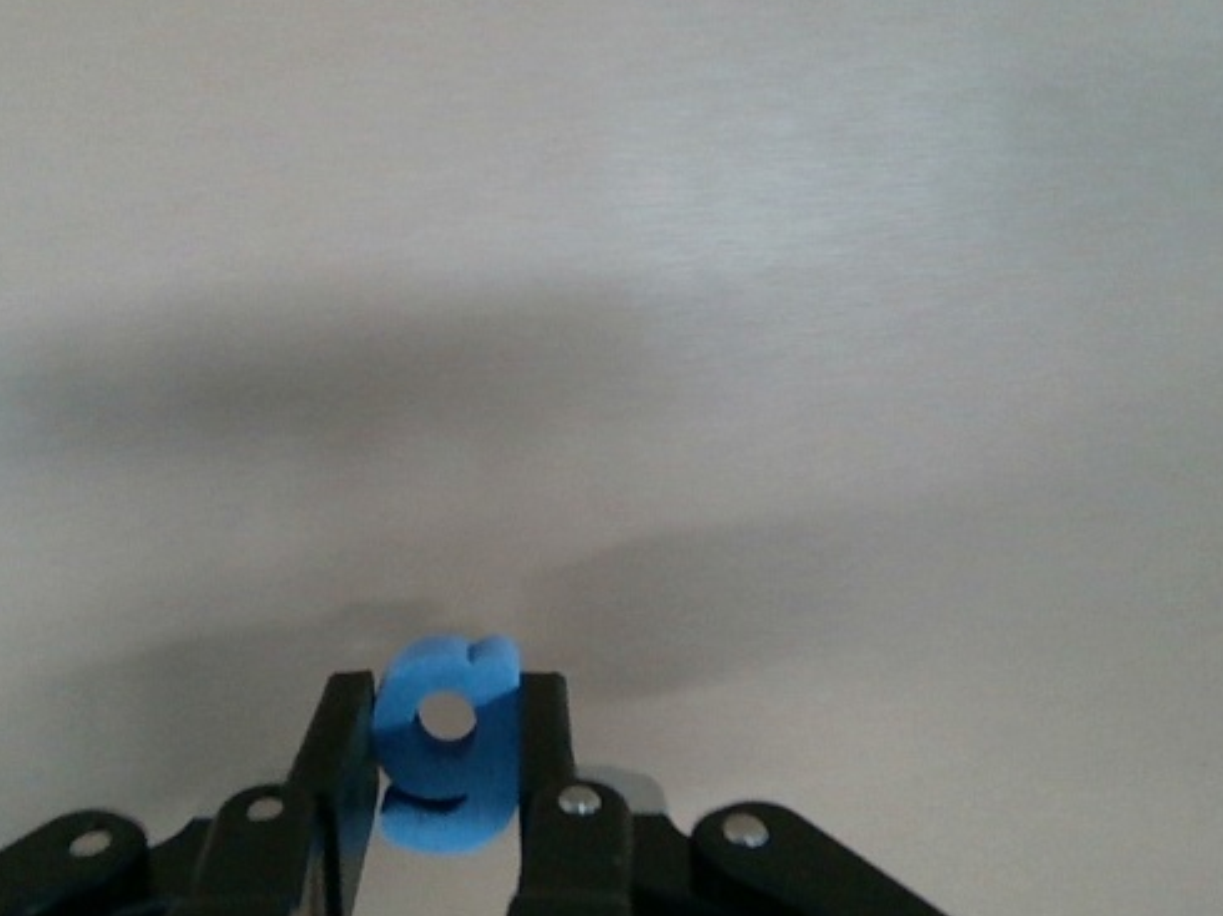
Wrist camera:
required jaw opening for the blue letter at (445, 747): 2.2 centimetres
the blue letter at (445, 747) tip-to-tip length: 3.2 centimetres
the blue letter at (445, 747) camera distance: 14.3 centimetres
